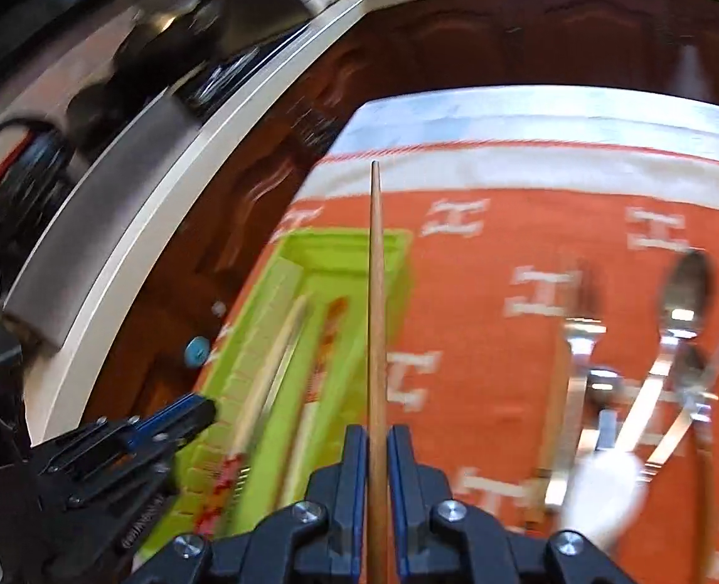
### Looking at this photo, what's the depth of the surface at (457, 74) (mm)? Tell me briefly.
Looks like 824 millimeters.

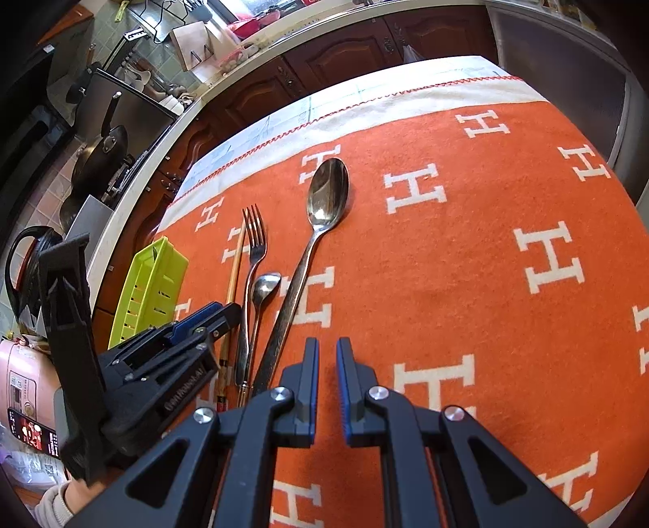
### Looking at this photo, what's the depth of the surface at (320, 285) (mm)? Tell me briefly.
Looks like 176 millimeters.

